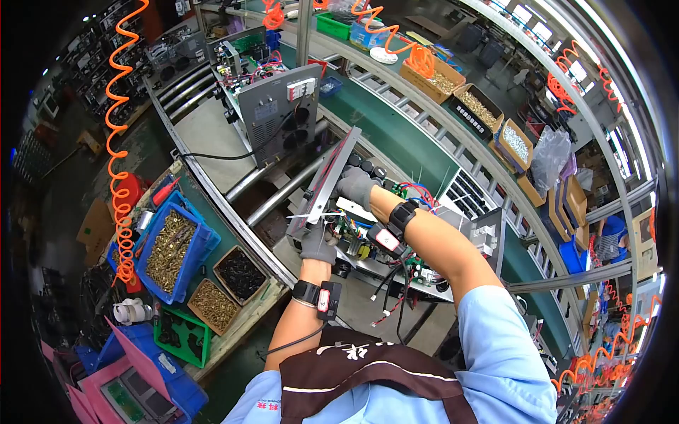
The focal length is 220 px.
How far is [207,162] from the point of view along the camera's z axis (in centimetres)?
82.5

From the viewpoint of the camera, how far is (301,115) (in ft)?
2.322

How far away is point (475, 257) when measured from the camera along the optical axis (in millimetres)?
272

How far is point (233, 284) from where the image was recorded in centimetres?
67.7

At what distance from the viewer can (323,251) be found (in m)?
0.409

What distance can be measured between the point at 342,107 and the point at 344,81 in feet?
0.733

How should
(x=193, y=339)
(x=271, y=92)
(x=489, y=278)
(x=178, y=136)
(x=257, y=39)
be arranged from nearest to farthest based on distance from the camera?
(x=489, y=278)
(x=271, y=92)
(x=193, y=339)
(x=257, y=39)
(x=178, y=136)

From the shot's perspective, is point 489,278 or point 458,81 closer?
point 489,278

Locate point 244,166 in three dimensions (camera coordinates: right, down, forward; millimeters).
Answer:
(-407, -223, 843)

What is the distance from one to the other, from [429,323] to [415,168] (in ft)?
2.362

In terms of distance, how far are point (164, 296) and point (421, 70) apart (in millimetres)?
1102

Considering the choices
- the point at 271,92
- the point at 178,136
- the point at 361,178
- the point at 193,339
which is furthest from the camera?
the point at 178,136

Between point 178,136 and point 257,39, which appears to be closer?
point 257,39

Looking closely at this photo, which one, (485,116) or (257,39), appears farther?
(257,39)

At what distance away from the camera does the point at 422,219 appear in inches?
13.11

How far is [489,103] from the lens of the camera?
614 millimetres

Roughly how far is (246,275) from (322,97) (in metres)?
0.964

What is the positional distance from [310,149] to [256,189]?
1.774ft

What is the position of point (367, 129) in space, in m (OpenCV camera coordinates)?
(0.132, -0.443, 1.015)

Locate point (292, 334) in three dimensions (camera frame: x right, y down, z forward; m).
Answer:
(-0.084, 0.204, 0.336)

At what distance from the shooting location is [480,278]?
0.259 m

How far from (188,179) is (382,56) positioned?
919mm

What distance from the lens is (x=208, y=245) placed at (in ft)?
2.163
